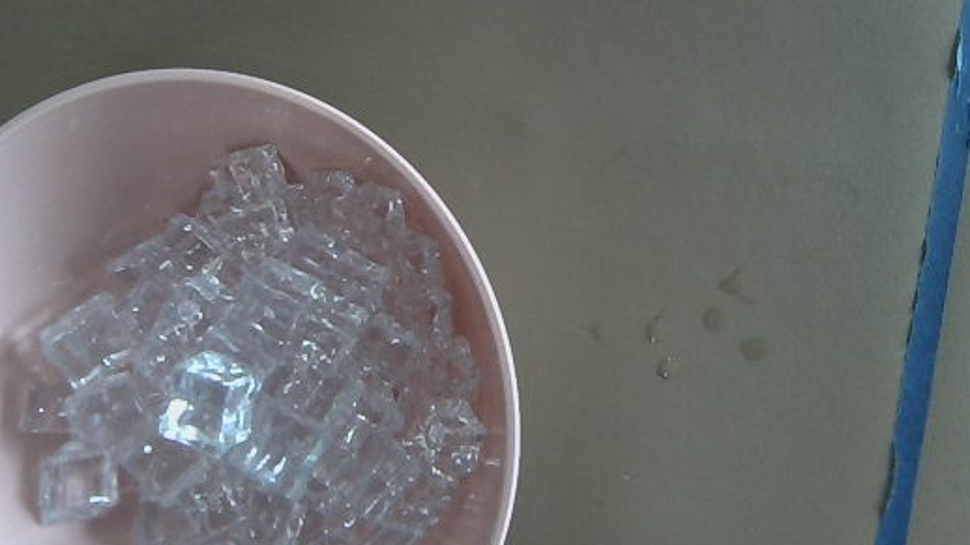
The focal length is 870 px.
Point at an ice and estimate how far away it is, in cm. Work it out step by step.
Location: (79, 480)
Edge pixels: (40, 483), (117, 483)
Size in pixels = 117 - 40 = 77 px
True size ≈ 2.8 cm
Distance from the camera = focal length × true size / size in pixels = 870 × 2.8 / 77 = 31.6 cm
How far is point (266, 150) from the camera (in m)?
0.304
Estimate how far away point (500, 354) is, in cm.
23.8
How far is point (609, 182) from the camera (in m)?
0.329
